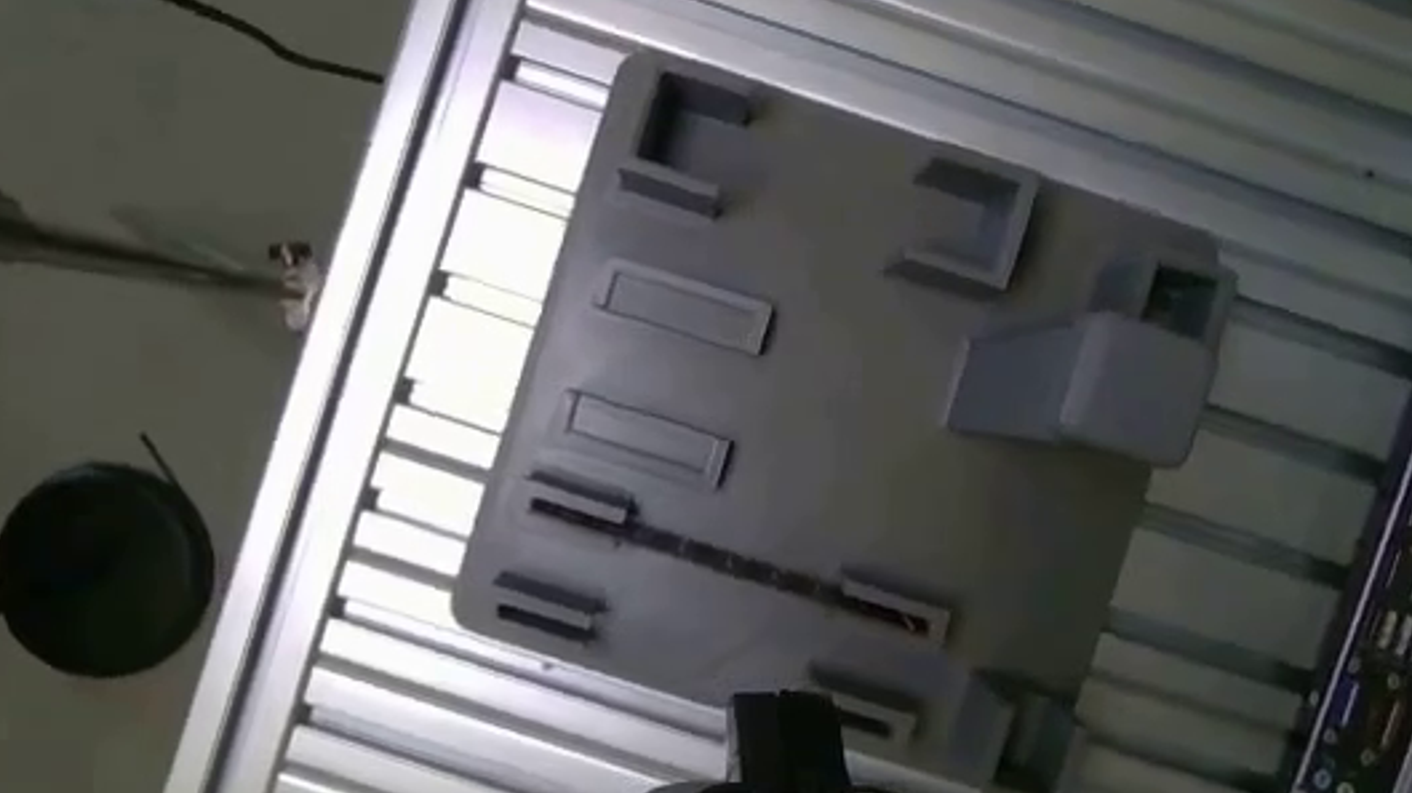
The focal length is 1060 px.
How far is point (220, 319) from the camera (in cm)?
117.0
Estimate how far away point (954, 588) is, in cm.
36.2
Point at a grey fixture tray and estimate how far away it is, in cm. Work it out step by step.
Pixel: (740, 497)
Edges: (538, 333), (1136, 520)
Span in pixels = √((1136 − 538)² + (520 − 333)²) = 627 px
Real span ≈ 21.6 cm
Distance from the camera = focal length × real span / span in pixels = 1060 × 21.6 / 627 = 36.5 cm
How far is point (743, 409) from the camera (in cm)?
35.9
